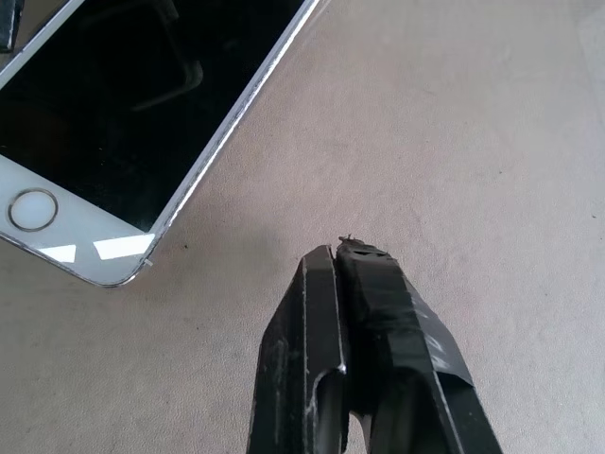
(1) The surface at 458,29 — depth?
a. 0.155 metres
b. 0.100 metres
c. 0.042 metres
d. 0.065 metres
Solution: a
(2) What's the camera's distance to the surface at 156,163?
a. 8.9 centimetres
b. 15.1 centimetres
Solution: a
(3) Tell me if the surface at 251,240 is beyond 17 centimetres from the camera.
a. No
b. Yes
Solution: a
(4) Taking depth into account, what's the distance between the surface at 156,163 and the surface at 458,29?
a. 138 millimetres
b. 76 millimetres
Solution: a
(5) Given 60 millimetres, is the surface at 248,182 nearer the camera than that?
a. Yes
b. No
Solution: b
